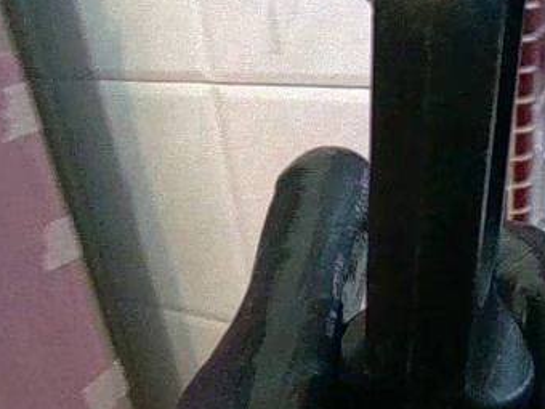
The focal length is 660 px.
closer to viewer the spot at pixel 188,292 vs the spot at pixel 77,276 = the spot at pixel 77,276
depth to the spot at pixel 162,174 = 0.63 m
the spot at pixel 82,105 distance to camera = 0.64 m
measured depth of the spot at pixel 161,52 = 0.57 m
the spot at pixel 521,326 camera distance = 0.07 m
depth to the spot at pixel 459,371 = 0.06 m
